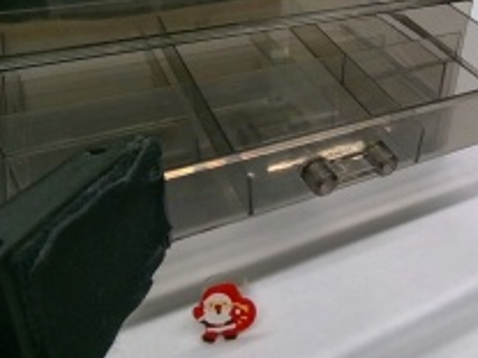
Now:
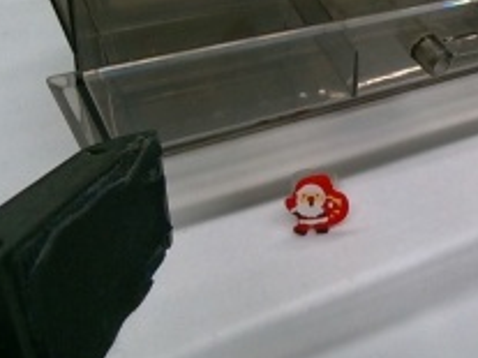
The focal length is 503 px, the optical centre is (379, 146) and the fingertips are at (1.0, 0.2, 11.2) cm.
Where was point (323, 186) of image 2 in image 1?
[230, 293]
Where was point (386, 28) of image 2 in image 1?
[278, 156]
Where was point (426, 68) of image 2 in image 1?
[313, 189]
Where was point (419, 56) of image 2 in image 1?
[307, 178]
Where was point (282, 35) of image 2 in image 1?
[181, 171]
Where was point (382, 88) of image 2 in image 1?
[277, 206]
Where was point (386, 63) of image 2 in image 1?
[279, 184]
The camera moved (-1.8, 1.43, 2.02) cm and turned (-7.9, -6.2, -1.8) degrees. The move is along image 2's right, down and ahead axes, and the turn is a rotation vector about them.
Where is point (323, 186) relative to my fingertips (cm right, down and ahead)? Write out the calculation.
Same point in image 1: (230, 293)
Lens distortion: small
With the camera's turn undone = (230, 293) rotated by (7.9, 6.2, 1.8) degrees = (288, 214)
Parallax in x = 288 - 323 = -35 px
Pixels from centre = 288 - 379 = -91 px
Depth = (focal length * move right - pixels from centre * move ahead) / parallax = (503 * (-1.8) - (-91) * 2.02) / (-35) = (-905.4 - (-183.82)) / (-35) = -721.58 / (-35) = 20.6 cm
Right of the camera = (x - centre x) * depth / focal length = (323 - 379) * 20.6 / 503 = -2.3 cm
Down from the camera = (y - centre y) * depth / focal length = (186 - 146) * 20.6 / 503 = 1.6 cm
Offset = (right, down, depth) - fingertips = (-2.3, 1.6, 20.6) - (1.0, 0.2, 11.2) = (-3.3, 1.4, 9.4) cm
Between the fingers? no
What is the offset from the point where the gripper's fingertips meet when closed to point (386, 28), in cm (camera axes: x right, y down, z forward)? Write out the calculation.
Same point in image 1: (278, 156)
Lens distortion: small
With the camera's turn undone = (278, 156) rotated by (7.9, 6.2, 1.8) degrees = (334, 84)
Parallax in y = 84 - 28 = 56 px
Pixels from centre = 84 - 146 = -62 px
Depth = (focal length * move down - pixels from centre * move ahead) / parallax = (503 * 1.43 - (-62) * 2.02) / 56 = (719.29 - (-125.24)) / 56 = 844.53 / 56 = 15.1 cm
Right of the camera = (x - centre x) * depth / focal length = (386 - 379) * 15.1 / 503 = 0.2 cm
Down from the camera = (y - centre y) * depth / focal length = (28 - 146) * 15.1 / 503 = -3.5 cm
Offset = (right, down, depth) - fingertips = (0.2, -3.5, 15.1) - (1.0, 0.2, 11.2) = (-0.8, -3.7, 3.9) cm
Between the fingers? no
